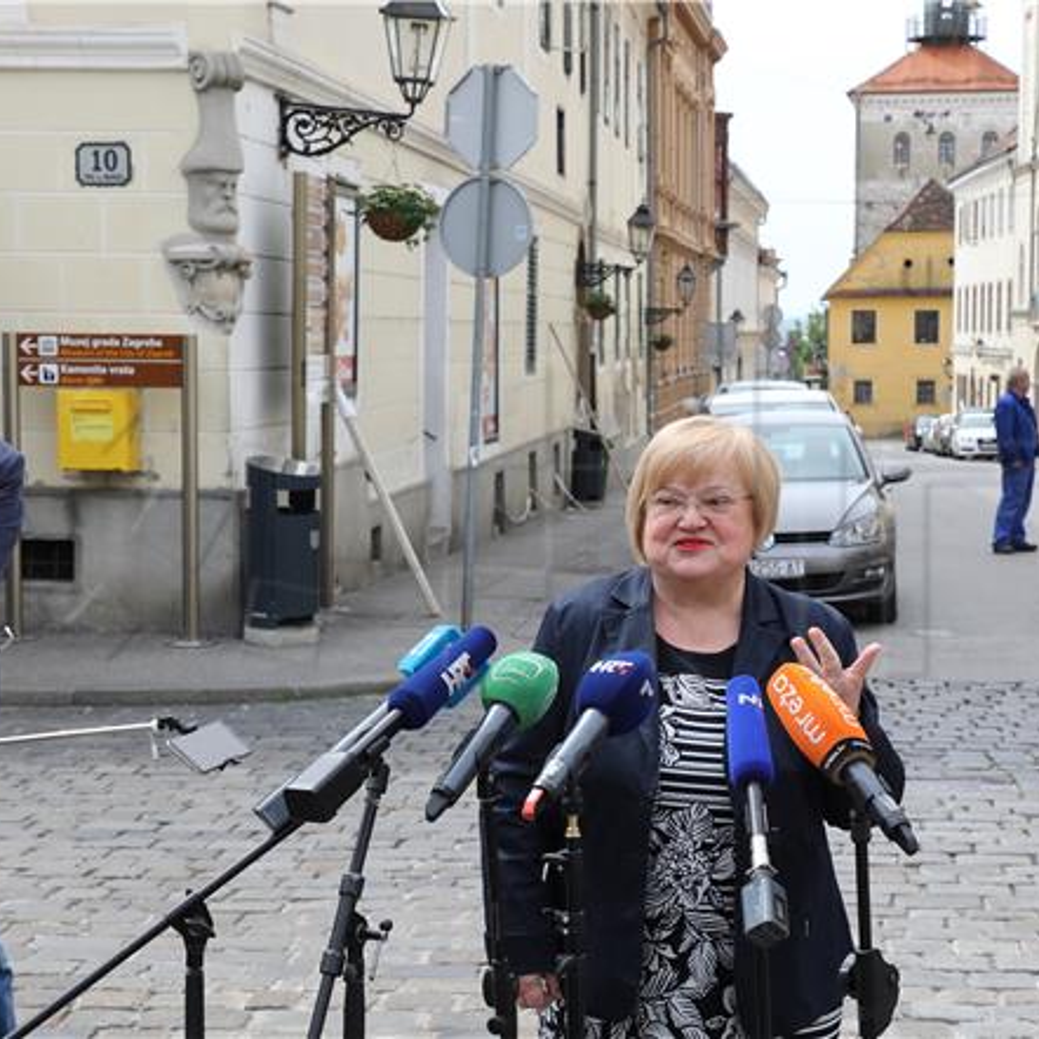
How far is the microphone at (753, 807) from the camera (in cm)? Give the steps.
Opposite edges: (743, 676), (767, 949)
Real size parallel to the image plane ≈ 38.9 cm
Size in pixels = √((767 − 743)² + (949 − 676)²) = 274 px
Focal length ≈ 2160 px
Depth = focal length × real size / size in pixels = 2160 × 38.9 / 274 = 306.7 cm
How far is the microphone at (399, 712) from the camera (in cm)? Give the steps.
Opposite edges: (275, 835), (483, 626)
Real size parallel to the image plane ≈ 41.7 cm
Size in pixels = √((483 − 275)² + (835 − 626)²) = 295 px
Depth = focal length × real size / size in pixels = 2160 × 41.7 / 295 = 305.3 cm
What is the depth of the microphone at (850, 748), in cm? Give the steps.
Opposite edges: (773, 673), (920, 848)
Real size parallel to the image plane ≈ 33.1 cm
Size in pixels = √((920 − 773)² + (848 − 673)²) = 229 px
Depth = focal length × real size / size in pixels = 2160 × 33.1 / 229 = 312.2 cm
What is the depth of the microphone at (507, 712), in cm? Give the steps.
Opposite edges: (424, 809), (559, 675)
Real size parallel to the image plane ≈ 27.9 cm
Size in pixels = √((559 − 424)² + (809 − 675)²) = 190 px
Depth = focal length × real size / size in pixels = 2160 × 27.9 / 190 = 317.2 cm
